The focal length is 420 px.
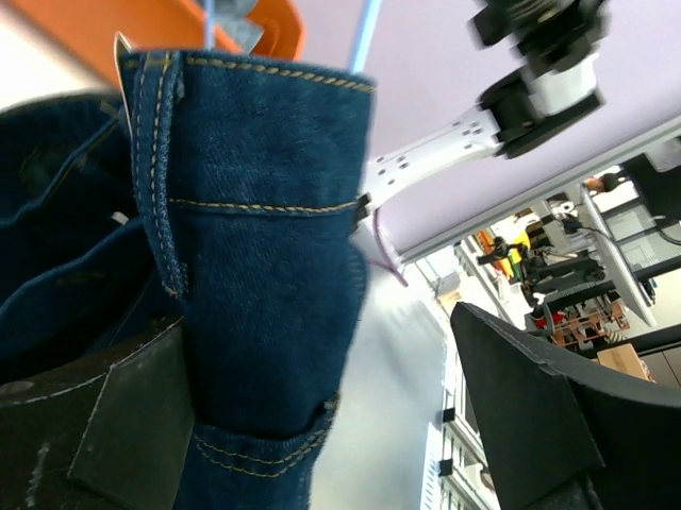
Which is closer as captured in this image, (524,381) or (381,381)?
(524,381)

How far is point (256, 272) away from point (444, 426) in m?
0.782

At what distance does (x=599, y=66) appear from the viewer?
69.7 centimetres

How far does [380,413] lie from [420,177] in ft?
1.195

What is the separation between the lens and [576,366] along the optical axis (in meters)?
0.088

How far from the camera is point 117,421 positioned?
81 mm

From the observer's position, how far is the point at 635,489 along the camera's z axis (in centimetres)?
6.2

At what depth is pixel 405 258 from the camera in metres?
0.959

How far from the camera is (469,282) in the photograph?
1048 mm

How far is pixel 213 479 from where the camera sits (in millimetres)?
122

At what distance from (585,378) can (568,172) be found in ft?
2.748

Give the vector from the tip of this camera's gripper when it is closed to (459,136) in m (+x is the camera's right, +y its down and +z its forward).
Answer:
(0.151, -0.176, 0.378)

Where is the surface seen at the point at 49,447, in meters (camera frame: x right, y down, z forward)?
(-0.044, 0.029, 0.062)

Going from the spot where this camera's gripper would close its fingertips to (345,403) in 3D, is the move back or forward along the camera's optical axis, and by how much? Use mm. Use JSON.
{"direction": "forward", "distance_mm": 440}

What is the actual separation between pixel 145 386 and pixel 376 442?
575 millimetres

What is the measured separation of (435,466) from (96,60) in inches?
29.89

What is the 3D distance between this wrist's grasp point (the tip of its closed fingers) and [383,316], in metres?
0.646

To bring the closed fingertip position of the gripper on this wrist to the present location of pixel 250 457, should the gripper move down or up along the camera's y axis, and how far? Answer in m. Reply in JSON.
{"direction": "down", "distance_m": 0.037}

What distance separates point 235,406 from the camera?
0.117 meters

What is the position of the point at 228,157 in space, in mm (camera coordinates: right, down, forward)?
(-26, -23, 96)

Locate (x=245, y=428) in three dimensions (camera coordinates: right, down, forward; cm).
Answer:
(-2.8, 4.9, 11.9)

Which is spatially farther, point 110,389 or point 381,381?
point 381,381

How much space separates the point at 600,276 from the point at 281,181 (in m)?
1.495

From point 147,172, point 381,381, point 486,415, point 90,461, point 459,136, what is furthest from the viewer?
point 381,381

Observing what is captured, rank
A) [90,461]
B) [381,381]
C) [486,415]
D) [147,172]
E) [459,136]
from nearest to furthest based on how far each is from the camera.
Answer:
[90,461], [147,172], [486,415], [459,136], [381,381]

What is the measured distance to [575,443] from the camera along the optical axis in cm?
7.2

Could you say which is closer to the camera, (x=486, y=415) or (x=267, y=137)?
(x=267, y=137)
